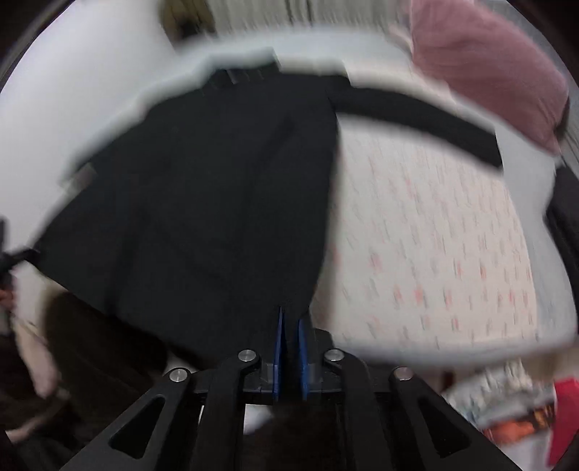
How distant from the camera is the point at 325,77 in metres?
0.390

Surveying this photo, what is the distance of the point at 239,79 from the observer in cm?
46.6

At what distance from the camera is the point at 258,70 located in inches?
18.86

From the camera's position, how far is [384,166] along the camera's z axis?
0.256 m

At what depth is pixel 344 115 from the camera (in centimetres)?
30.0

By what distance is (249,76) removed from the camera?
1.527 feet

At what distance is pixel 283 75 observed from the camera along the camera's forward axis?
444 mm

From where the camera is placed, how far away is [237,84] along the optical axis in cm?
45.0

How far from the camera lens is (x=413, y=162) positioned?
0.837ft
